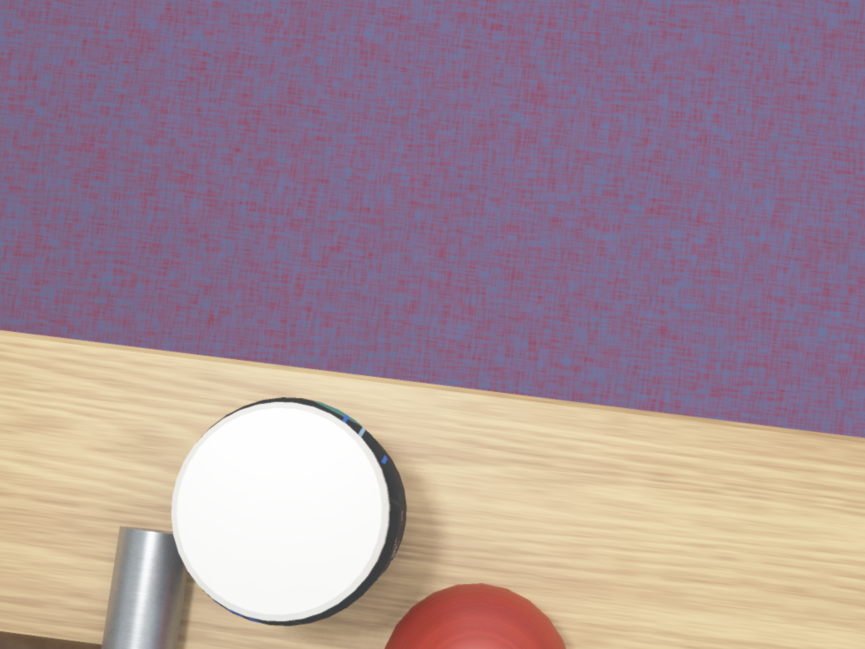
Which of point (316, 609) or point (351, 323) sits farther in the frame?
point (351, 323)

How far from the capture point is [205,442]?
17.72 inches

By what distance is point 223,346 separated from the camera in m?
1.19

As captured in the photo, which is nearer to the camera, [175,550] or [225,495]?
[225,495]

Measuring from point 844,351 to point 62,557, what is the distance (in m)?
0.77

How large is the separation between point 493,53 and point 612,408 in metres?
0.69

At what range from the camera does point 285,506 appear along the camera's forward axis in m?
0.45

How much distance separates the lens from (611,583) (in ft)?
1.85

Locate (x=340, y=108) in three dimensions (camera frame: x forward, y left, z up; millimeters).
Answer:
(1210, 73, 171)

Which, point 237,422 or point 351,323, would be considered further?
point 351,323

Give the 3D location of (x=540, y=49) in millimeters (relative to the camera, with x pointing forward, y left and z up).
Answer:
(1215, -86, 219)

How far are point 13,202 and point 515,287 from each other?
401 mm

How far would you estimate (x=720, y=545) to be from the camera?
0.56m

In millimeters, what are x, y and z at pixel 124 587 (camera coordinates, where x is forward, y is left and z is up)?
(540, 109, -93)

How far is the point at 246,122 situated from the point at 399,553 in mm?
702

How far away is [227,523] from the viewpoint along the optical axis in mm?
447

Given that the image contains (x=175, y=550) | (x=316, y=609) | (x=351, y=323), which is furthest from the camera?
(x=351, y=323)

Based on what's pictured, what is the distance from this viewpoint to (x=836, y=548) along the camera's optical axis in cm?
56.5

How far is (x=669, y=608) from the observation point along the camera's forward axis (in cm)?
56.2

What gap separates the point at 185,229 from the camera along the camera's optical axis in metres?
1.20

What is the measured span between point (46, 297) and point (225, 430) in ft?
2.57

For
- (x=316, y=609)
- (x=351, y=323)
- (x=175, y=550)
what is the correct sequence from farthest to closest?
(x=351, y=323)
(x=175, y=550)
(x=316, y=609)

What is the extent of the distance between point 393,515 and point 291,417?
0.04 metres
